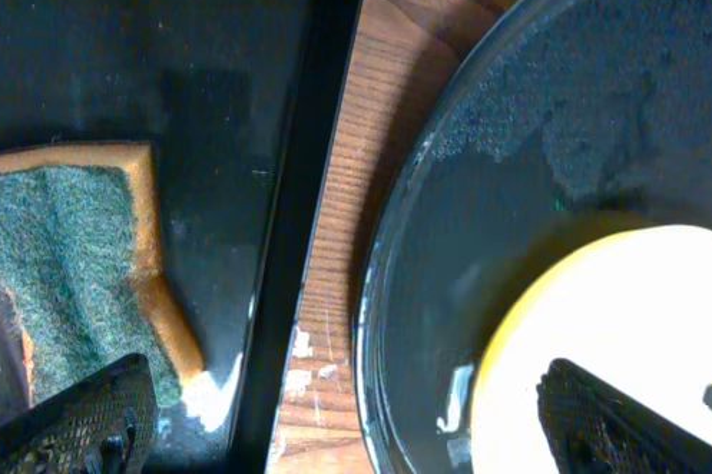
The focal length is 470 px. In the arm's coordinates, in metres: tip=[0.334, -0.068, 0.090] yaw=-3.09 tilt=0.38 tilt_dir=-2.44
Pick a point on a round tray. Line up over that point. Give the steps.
Round tray: at (619, 108)
Going straight down, the gripper lands at: (270, 248)
Offset right in the picture ≈ 0.160 m
Offset up in the picture ≈ 0.057 m
Picture right, in the arm's axes = (cos(yaw), sin(yaw)) = (cos(-3.09), sin(-3.09)) = (-0.999, -0.052)
Picture up, in the arm's axes = (-sin(yaw), cos(yaw)) = (0.052, -0.999)
Move = offset right × picture right + offset up × picture up = 0.160 × (-0.999, -0.052) + 0.057 × (0.052, -0.999) = (-0.157, -0.065) m
Goal = tip + move = (0.334, -0.068) + (-0.157, -0.065) = (0.177, -0.133) m
Distance to move = √((-0.157)² + (-0.065)²) = 0.170 m
Lined up before the move (within 0.02 m)? 0.170 ≥ 0.02, so no
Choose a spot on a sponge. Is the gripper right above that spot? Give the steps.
Sponge: at (52, 206)
Going straight down, the gripper lands at: (270, 248)
Offset right in the picture ≈ -0.069 m
Offset up in the picture ≈ 0.025 m
Picture right, in the arm's axes = (cos(yaw), sin(yaw)) = (cos(-3.09), sin(-3.09)) = (-0.999, -0.052)
Picture up, in the arm's axes = (-sin(yaw), cos(yaw)) = (0.052, -0.999)
Move = offset right × picture right + offset up × picture up = -0.069 × (-0.999, -0.052) + 0.025 × (0.052, -0.999) = (0.070, -0.021) m
Goal = tip + move = (0.334, -0.068) + (0.070, -0.021) = (0.404, -0.089) m
Distance to move = √(0.070² + (-0.021)²) = 0.073 m
Lined up (within 0.02 m)? 0.073 ≥ 0.02, so no
